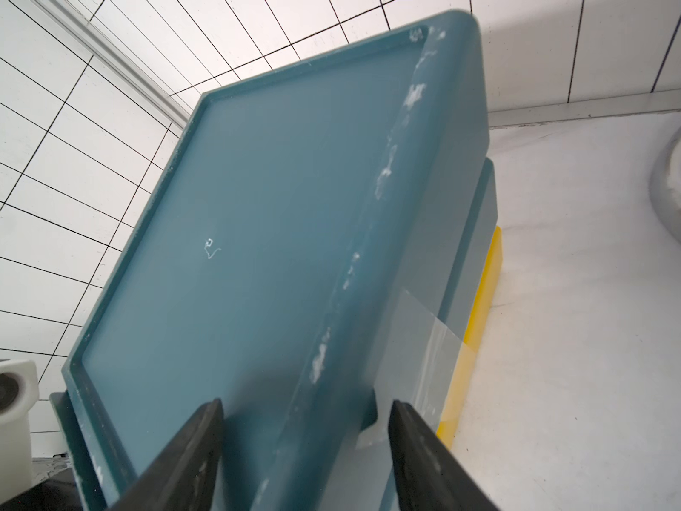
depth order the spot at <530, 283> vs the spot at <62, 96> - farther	The spot at <62, 96>.
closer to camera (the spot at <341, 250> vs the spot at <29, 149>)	The spot at <341, 250>.
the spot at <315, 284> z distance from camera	10 cm.
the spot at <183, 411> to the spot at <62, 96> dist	66 cm.
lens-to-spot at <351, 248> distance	9 cm.
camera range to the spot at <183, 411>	10 cm.
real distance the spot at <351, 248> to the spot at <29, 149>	67 cm.
